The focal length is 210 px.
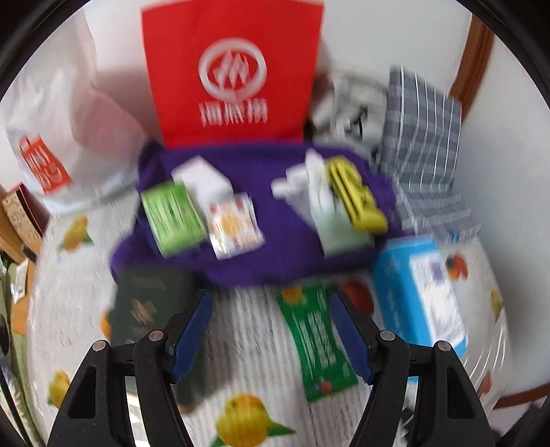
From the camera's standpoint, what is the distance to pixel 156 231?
20.3 cm

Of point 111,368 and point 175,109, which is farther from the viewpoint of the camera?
point 175,109

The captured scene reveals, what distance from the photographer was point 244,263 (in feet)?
0.763

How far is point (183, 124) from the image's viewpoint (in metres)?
0.259

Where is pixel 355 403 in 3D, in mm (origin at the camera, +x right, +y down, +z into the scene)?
(89, 175, 162)

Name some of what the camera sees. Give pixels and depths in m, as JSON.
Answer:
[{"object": "green packet", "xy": [318, 340], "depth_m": 0.198}]

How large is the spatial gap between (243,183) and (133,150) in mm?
184

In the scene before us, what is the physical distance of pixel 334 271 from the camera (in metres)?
0.229

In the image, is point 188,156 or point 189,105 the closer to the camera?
point 189,105

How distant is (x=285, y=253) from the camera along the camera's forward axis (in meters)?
0.245

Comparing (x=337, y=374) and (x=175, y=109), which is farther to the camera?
(x=175, y=109)

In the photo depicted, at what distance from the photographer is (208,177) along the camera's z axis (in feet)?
0.851

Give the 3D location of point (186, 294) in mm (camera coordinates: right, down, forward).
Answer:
(-68, 44, 155)

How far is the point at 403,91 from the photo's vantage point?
21.2 centimetres

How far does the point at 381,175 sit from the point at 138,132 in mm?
391

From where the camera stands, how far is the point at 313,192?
26.7 cm

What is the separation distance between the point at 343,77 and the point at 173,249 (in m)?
0.345

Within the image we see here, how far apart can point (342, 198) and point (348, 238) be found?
49 mm
